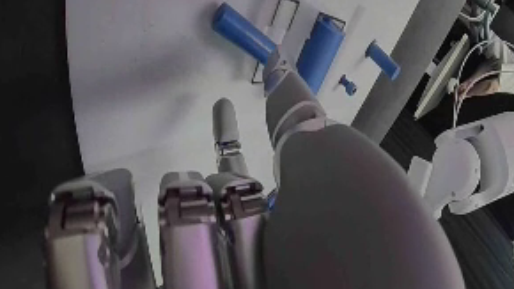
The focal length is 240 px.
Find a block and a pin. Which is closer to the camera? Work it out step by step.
Block: at (319, 48), depth ≈ 17.7 cm
Pin: at (245, 31), depth ≈ 13.7 cm
Compare the depths: 13.7 < 17.7
Closer: pin
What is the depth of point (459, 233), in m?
1.535
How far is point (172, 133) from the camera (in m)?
0.164
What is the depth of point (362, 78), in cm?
32.6
